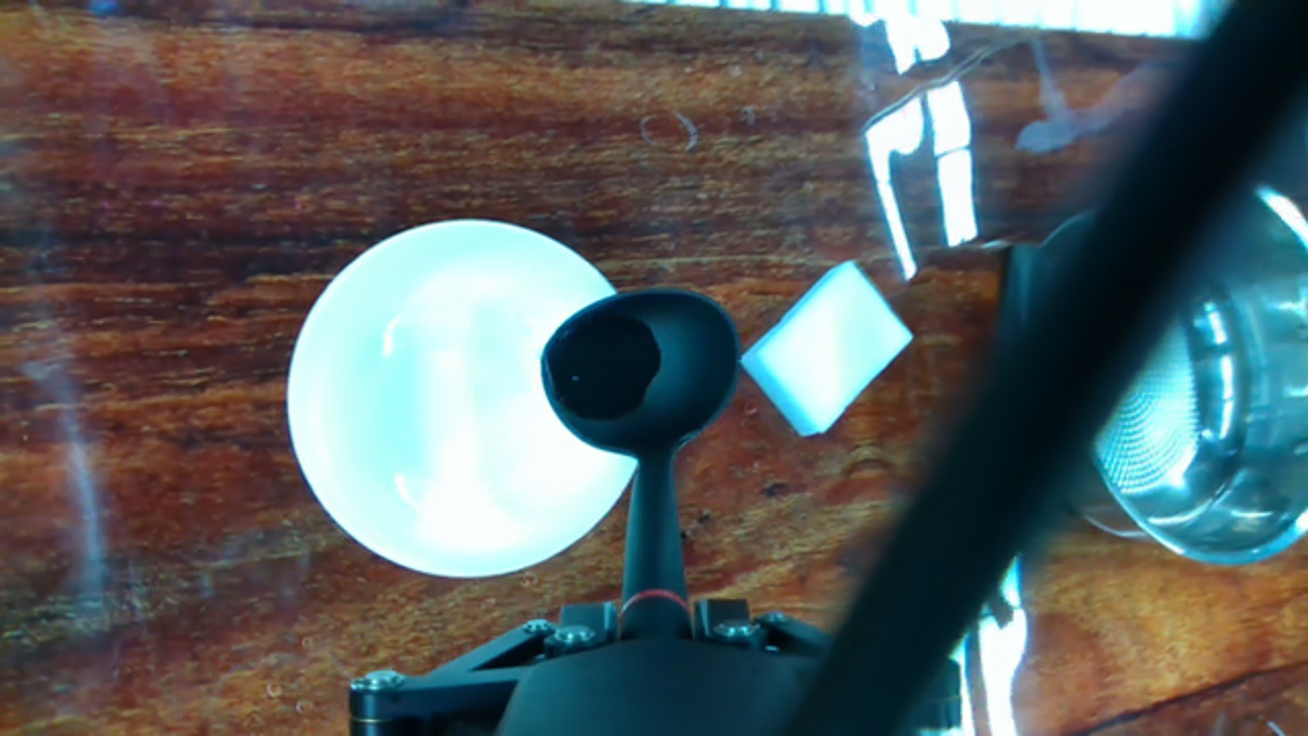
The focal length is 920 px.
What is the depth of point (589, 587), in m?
0.57
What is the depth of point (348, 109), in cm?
54.7
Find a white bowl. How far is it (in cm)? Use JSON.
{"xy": [452, 473], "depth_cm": 53.7}
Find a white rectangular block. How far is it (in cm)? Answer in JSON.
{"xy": [838, 338], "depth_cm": 61.8}
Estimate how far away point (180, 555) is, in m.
0.49
